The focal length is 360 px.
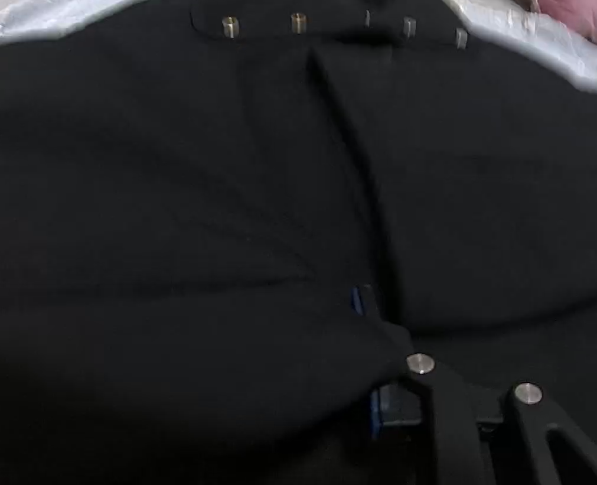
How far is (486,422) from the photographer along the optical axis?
0.070m

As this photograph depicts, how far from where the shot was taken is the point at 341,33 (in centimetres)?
23.1

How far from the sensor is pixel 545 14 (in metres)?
0.454

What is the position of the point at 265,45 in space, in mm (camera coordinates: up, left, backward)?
(130, 24, -216)

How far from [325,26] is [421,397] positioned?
9.63 inches

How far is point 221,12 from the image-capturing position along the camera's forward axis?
223mm

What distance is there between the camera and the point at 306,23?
22.9 cm

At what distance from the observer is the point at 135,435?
0.220ft

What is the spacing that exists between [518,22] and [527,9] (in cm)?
11.9

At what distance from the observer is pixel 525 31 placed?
403 mm

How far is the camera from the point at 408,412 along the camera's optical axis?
7.3 centimetres

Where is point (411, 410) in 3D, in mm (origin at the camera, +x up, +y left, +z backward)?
(-39, -25, -74)

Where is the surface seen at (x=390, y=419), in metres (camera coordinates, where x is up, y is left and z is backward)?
(-0.039, -0.019, -0.071)

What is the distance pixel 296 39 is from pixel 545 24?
0.490m

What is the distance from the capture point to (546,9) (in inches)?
17.73
